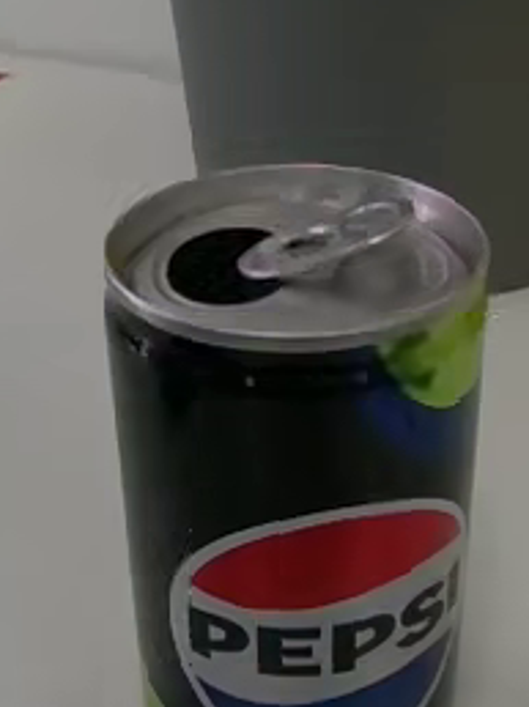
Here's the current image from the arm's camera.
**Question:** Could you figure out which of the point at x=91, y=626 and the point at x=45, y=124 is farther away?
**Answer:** The point at x=45, y=124

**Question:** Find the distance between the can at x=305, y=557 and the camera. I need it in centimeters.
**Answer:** 14 centimetres

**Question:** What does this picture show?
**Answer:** It shows a close-up of an opened black Pepsi can in front of a dark grey shape and a pale background.

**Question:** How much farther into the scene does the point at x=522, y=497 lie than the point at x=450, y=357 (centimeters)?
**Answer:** 13 centimetres

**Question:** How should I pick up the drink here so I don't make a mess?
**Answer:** Keep it upright and grip gently.

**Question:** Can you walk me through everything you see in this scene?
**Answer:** A mostly black Pepsi can with a red, white and blue logo and a patch of lime green near its rim stands in the foreground, its top already opened. Behind it is a plain dark grey shape, and the surroundings are a pale, whitish grey.

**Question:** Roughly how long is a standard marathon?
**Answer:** About 42 kilometres, or 26 miles.

